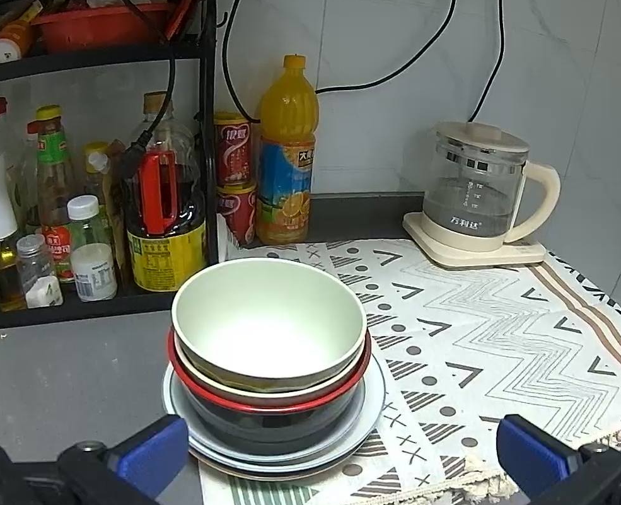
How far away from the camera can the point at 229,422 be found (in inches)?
13.01

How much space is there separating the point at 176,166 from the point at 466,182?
40.4 centimetres

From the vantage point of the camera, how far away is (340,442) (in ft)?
1.190

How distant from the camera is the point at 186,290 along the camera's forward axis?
0.378 meters

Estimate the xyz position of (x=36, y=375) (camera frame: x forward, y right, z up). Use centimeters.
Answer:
(45.2, -31.2, -12.8)

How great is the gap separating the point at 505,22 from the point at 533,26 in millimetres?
68

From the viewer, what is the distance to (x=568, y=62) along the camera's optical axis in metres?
0.785

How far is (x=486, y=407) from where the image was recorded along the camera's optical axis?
1.491 ft

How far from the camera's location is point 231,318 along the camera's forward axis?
1.363ft

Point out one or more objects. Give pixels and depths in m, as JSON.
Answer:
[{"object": "patterned cloth", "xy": [507, 340], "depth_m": 0.552}, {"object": "grey counter", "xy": [34, 391], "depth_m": 0.431}]

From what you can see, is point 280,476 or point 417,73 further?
point 417,73

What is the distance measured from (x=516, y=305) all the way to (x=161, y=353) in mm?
478

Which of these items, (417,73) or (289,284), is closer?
(289,284)

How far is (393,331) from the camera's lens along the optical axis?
555 millimetres

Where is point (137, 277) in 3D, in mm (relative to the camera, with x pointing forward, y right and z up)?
(564, -219, -28)

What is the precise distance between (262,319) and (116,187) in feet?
0.903

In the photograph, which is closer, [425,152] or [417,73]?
[417,73]

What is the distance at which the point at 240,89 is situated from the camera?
66.9 cm
